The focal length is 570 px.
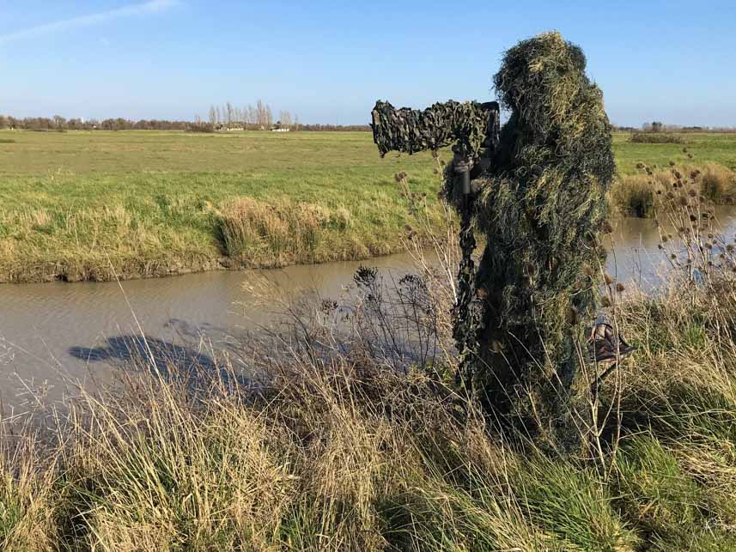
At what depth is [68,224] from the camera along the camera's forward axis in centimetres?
1263

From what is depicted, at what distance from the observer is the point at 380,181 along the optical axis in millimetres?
20638

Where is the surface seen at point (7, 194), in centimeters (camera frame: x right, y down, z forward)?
(-956, -216, 1544)

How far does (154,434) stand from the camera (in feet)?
10.1

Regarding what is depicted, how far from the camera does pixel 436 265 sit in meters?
5.60

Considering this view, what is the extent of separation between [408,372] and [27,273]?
969 centimetres

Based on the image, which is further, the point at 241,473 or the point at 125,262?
the point at 125,262

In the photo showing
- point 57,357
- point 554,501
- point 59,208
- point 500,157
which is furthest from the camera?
point 59,208

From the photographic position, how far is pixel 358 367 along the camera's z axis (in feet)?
13.9

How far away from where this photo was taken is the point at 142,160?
118ft

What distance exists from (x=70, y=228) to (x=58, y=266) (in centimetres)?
154

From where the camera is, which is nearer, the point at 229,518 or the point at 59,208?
the point at 229,518

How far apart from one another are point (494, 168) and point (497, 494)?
152 cm

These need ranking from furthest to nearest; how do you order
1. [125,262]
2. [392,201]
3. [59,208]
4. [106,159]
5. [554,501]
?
[106,159] → [392,201] → [59,208] → [125,262] → [554,501]

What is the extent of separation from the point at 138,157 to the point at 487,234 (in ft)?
130

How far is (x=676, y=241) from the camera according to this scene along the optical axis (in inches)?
412

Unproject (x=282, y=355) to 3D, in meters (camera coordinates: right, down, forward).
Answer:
(-0.71, 0.67, 4.76)

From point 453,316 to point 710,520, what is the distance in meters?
1.46

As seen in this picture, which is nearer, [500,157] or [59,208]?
[500,157]

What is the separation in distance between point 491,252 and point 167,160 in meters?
36.1

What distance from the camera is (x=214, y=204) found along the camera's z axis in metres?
14.4

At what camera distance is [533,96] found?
2.49 metres

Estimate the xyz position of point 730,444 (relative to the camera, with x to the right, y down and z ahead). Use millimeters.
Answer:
(1742, 809, 2658)
